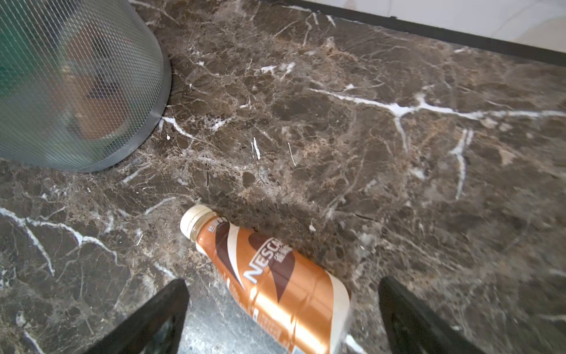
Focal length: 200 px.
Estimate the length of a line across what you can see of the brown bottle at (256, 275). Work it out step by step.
Real span ~ 16.1 cm
Edge pixels: (180, 223), (343, 336)
Apparent span = sqrt((343 - 180)**2 + (336 - 223)**2) = 198 px
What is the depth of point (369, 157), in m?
0.21
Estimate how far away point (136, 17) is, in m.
0.23
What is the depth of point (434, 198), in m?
0.19
